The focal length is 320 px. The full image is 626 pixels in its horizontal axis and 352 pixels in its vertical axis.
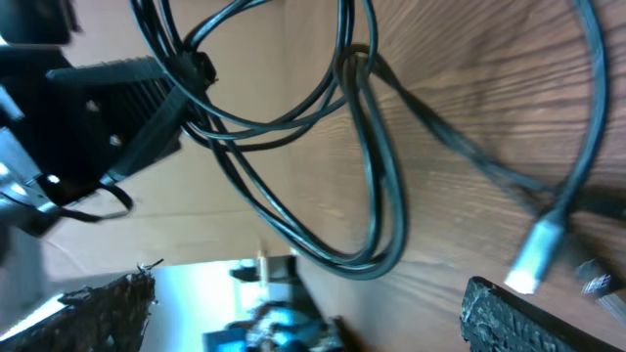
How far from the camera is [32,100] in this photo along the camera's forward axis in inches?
6.27

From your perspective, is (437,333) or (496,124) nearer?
(496,124)

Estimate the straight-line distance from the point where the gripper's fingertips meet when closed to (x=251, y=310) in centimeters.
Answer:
400.1

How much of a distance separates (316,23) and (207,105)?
1.696 ft

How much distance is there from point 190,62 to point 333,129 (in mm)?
404

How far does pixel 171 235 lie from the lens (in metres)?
0.90

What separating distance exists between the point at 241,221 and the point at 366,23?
696 millimetres

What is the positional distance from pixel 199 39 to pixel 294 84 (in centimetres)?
69.1

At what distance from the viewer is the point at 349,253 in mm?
514

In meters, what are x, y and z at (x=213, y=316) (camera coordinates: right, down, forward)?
(-1.109, 1.622, 3.616)

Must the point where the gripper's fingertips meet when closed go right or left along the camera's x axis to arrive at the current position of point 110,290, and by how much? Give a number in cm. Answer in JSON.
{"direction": "left", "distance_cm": 4.8}

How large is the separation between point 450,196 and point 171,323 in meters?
4.00

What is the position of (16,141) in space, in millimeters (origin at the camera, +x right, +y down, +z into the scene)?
(-144, -16, 154)

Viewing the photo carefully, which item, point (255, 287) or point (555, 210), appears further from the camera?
point (255, 287)

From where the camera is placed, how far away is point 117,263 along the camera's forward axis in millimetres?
870

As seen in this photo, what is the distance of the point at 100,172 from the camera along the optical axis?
0.590 ft

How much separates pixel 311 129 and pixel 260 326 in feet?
10.73

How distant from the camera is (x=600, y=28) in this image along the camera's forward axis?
5.97 inches

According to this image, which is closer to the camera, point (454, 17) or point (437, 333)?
point (454, 17)

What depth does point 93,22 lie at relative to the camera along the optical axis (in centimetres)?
83.4

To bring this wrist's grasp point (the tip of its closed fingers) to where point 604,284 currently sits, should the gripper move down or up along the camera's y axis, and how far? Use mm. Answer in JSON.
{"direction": "down", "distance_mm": 20}

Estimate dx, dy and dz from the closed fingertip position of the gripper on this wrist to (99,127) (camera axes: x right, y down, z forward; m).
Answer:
(-0.116, -0.061, 0.079)

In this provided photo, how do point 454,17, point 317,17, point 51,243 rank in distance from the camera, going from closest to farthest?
point 454,17 → point 317,17 → point 51,243

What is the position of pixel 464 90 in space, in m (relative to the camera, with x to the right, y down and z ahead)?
(0.117, -0.064, 0.241)

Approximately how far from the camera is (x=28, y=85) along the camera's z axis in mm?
159

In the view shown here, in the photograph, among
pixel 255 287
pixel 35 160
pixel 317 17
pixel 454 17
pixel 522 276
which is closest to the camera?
pixel 35 160

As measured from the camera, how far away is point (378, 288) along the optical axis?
0.42m
